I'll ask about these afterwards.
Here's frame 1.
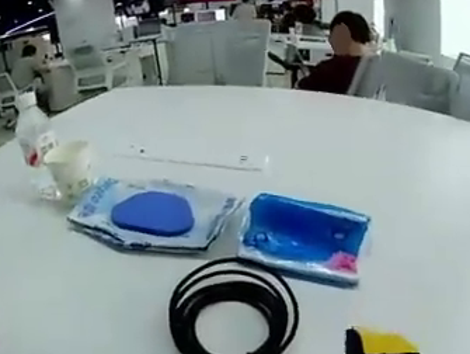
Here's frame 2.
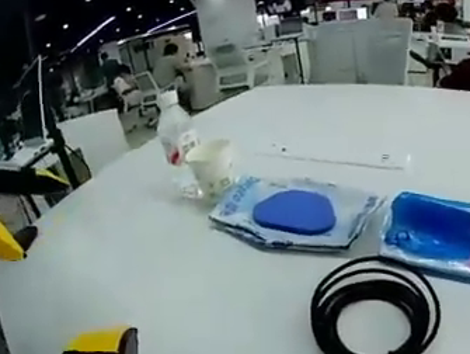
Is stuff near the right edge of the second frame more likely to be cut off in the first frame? No
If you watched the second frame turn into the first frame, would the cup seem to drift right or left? Left
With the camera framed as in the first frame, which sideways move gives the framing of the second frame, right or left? Left
